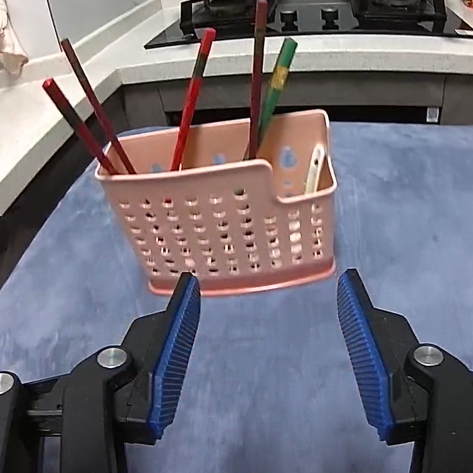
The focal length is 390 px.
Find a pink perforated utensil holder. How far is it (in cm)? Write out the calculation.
Location: (233, 222)
Edge pixels: (120, 221), (333, 194)
Span in pixels = √((333 − 120)² + (221 − 194)²) = 215 px
True span ≈ 17.8 cm
Depth = focal length × true span ÷ span in pixels = 390 × 17.8 ÷ 215 = 32.3 cm
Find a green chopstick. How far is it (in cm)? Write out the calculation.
Location: (281, 69)
Edge pixels: (259, 140), (291, 38)
Span in pixels = √((291 − 259)² + (140 − 38)²) = 107 px
True span ≈ 8.5 cm
Depth = focal length × true span ÷ span in pixels = 390 × 8.5 ÷ 107 = 31.0 cm
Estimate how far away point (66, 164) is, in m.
0.62
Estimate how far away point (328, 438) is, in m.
0.24
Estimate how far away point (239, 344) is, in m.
0.32
